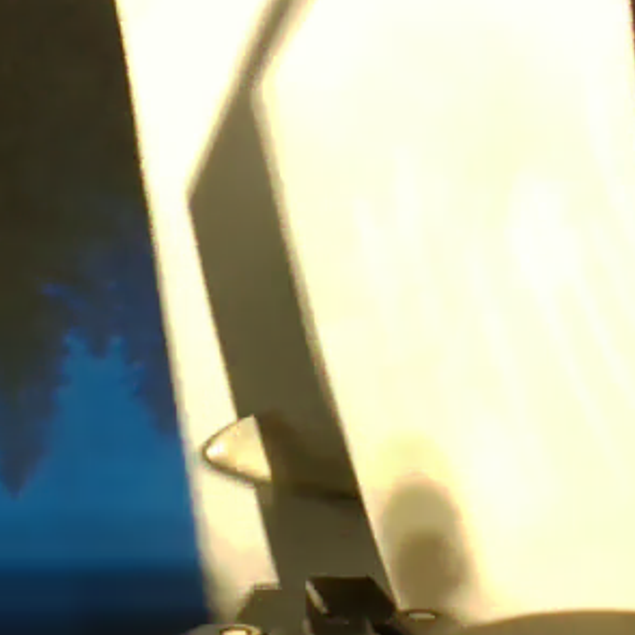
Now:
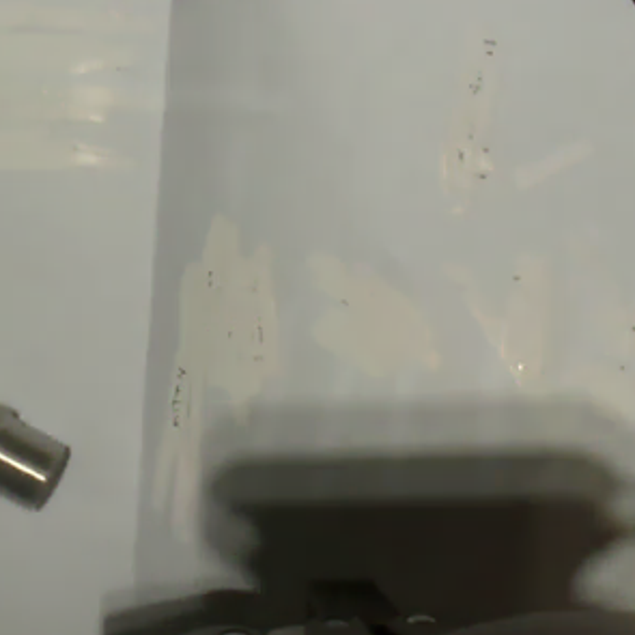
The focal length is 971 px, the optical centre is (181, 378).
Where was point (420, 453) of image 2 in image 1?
out of view
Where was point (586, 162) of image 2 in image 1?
out of view
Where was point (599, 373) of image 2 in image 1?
out of view
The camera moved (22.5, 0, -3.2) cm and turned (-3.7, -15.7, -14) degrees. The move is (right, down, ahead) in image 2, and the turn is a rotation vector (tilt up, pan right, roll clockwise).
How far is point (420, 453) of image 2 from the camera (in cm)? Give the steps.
Same point in image 1: out of view, so can't triangulate
Estimated depth ≈ 26.5 cm
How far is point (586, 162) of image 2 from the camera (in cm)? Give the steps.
Same point in image 1: out of view, so can't triangulate
Estimated depth ≈ 26.1 cm
